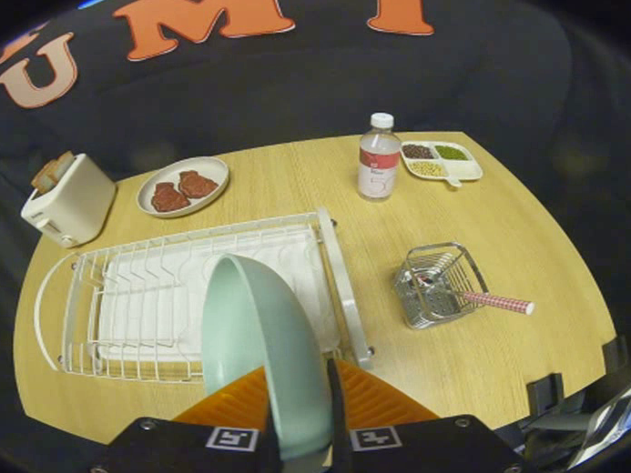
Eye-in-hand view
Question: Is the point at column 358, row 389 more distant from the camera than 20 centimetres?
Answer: Nope

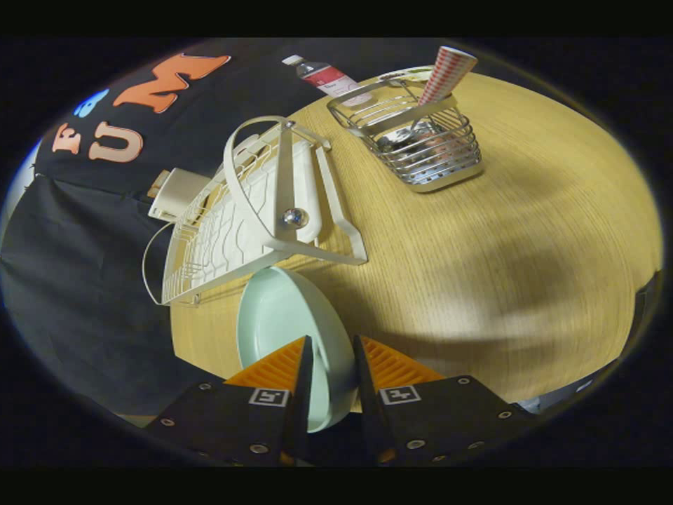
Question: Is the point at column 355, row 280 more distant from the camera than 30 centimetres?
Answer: Nope

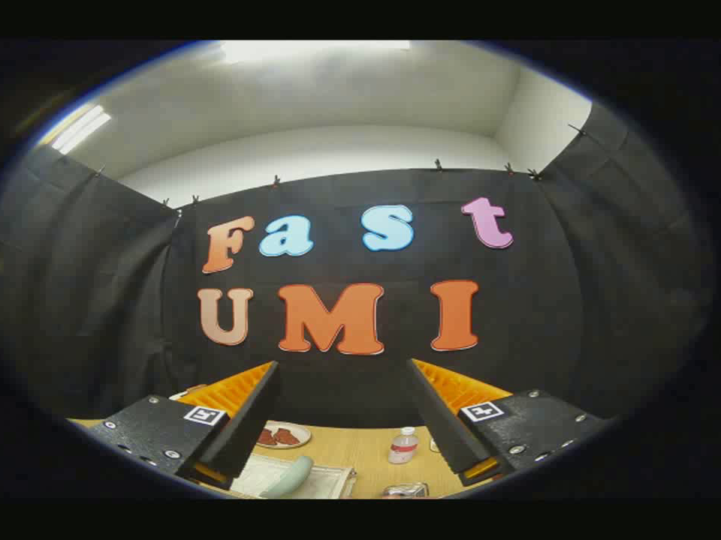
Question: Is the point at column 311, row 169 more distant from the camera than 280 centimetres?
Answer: Nope

